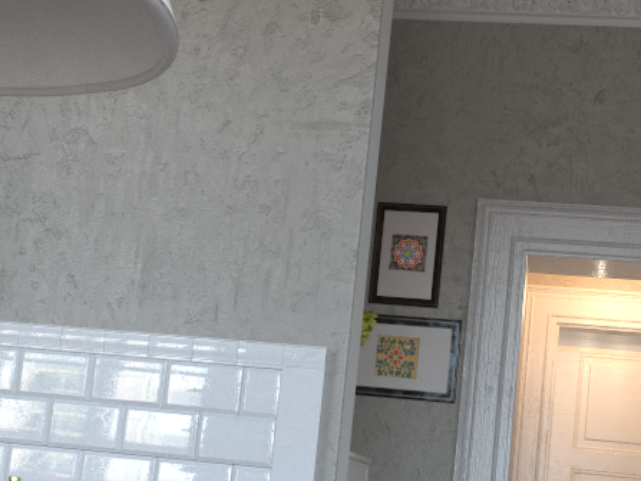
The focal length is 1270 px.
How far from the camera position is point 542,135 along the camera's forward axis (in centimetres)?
513

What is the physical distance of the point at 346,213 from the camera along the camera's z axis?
3145 millimetres

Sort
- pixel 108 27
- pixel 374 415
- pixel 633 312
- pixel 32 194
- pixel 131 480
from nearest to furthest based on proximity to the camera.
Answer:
pixel 108 27 → pixel 131 480 → pixel 32 194 → pixel 374 415 → pixel 633 312

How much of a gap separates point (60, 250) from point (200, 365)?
0.49m

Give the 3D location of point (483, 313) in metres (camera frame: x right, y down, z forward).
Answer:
(0.65, 0.29, 5.00)

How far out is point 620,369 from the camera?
681 cm

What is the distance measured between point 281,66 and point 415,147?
2.01 metres

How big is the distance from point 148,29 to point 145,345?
2.23m

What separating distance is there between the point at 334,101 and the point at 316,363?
667mm

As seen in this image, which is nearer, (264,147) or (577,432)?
(264,147)

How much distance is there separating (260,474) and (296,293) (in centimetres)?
45

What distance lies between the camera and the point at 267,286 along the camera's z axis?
3140 mm

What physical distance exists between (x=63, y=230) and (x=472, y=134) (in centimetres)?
234

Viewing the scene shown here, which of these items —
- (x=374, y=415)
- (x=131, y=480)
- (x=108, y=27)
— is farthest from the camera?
(x=374, y=415)

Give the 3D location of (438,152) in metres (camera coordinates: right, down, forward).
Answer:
(0.48, -0.35, 5.19)

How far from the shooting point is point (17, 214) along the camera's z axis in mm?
3292

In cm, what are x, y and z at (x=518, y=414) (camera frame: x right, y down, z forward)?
(105, 92, 667)

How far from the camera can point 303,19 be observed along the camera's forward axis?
3273mm

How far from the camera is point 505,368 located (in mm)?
4942

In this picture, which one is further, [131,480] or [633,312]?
[633,312]

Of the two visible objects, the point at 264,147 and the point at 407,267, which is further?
the point at 407,267

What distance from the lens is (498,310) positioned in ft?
16.4

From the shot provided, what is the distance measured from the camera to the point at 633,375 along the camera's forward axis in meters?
6.79
